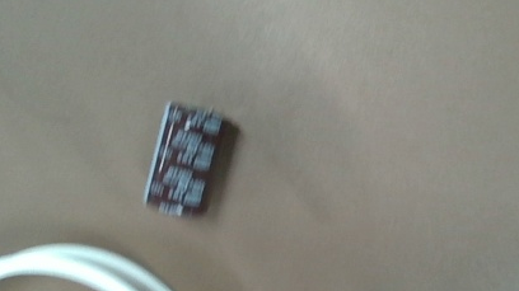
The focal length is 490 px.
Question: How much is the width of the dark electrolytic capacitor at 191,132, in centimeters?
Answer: 2.6cm

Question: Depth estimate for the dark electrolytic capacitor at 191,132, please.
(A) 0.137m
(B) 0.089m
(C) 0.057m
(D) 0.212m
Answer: D

